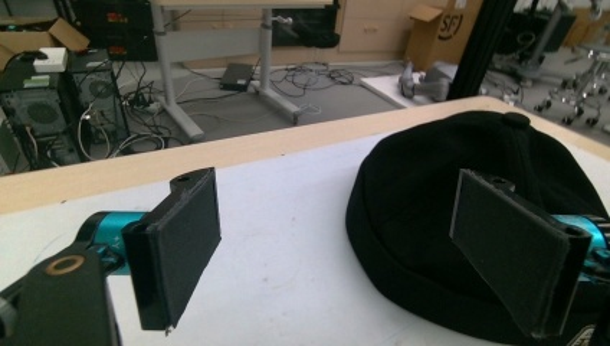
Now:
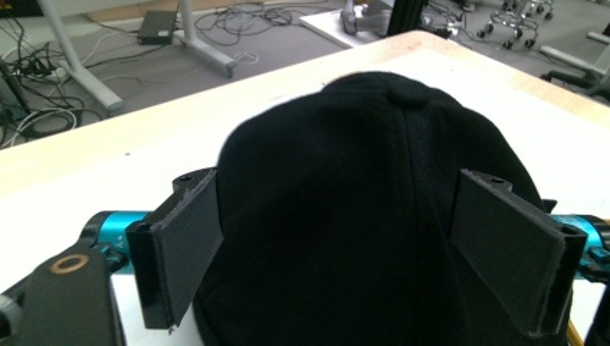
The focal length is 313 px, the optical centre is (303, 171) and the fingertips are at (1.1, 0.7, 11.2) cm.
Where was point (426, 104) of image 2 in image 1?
[527, 126]
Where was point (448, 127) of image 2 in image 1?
[538, 144]
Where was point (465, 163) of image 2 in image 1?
[548, 170]
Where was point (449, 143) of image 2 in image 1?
[537, 154]
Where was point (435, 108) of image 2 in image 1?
[531, 130]
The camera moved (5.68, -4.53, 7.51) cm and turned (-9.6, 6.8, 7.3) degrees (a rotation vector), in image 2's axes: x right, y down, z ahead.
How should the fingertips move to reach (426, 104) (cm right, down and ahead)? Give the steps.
Match in image 1: (527, 126)
Lens distortion: small
Corrected for the turn = (527, 126) rotated by (9.6, -6.8, -7.3) degrees = (473, 51)
Parallax in y = 51 − 104 = -53 px
Pixels from centre = 51 − 171 = -120 px
Depth = (focal length × move down − pixels from centre × move ahead) ÷ parallax = (313 × (-4.53) − (-120) × 7.51) ÷ (-53) = (-1417.89 − (-901.2)) ÷ (-53) = -516.69 ÷ (-53) = 9.7 cm
Right of the camera = (x − centre x) × depth ÷ focal length = (426 − 303) × 9.7 ÷ 313 = 3.8 cm
Down from the camera = (y − centre y) × depth ÷ focal length = (104 − 171) × 9.7 ÷ 313 = -2.1 cm
From the fingertips = (right, down, depth) − fingertips = (3.8, -2.1, 9.7) − (1.1, 0.7, 11.2) = (2.7, -2.8, -1.5) cm
Would closing now pinch that exact spot? no
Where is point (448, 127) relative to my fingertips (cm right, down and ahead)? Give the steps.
Match in image 1: (538, 144)
Lens distortion: small
Corrected for the turn = (538, 144) rotated by (9.6, -6.8, -7.3) degrees = (483, 68)
Parallax in y = 68 − 127 = -59 px
Pixels from centre = 68 − 171 = -103 px
Depth = (focal length × move down − pixels from centre × move ahead) ÷ parallax = (313 × (-4.53) − (-103) × 7.51) ÷ (-59) = (-1417.89 − (-773.53)) ÷ (-59) = -644.36 ÷ (-59) = 10.9 cm
Right of the camera = (x − centre x) × depth ÷ focal length = (448 − 303) × 10.9 ÷ 313 = 5.0 cm
Down from the camera = (y − centre y) × depth ÷ focal length = (127 − 171) × 10.9 ÷ 313 = -1.5 cm
From the fingertips = (right, down, depth) − fingertips = (5.0, -1.5, 10.9) − (1.1, 0.7, 11.2) = (3.9, -2.2, -0.3) cm
Would closing now pinch that exact spot? no
